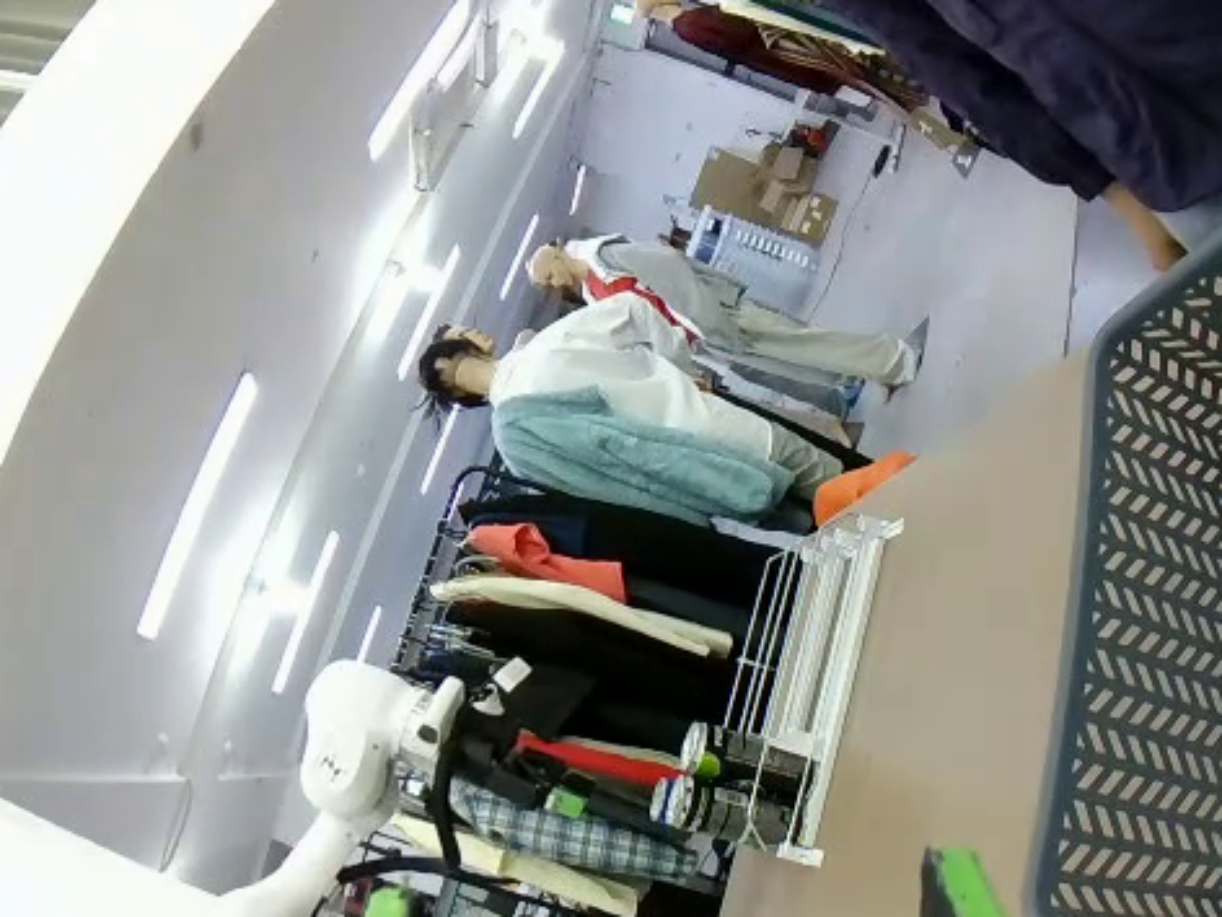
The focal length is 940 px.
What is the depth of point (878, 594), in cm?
101.2
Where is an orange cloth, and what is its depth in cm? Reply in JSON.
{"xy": [521, 547], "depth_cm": 197.2}
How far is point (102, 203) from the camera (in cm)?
193.3
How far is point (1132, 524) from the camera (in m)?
0.428
